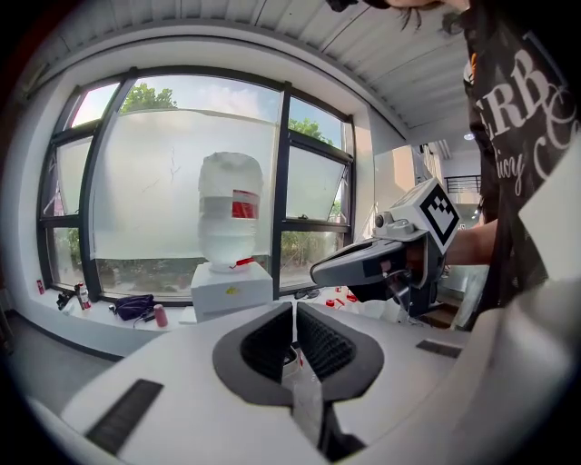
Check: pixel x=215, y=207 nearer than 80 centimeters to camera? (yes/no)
Yes.

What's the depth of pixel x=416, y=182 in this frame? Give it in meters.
0.918 meters.

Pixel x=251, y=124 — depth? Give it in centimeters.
102.2 centimeters.

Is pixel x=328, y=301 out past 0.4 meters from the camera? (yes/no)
Yes.

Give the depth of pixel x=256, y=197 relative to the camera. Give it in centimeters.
54.7 centimeters.

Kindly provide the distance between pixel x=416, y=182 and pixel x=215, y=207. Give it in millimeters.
1485 millimeters.

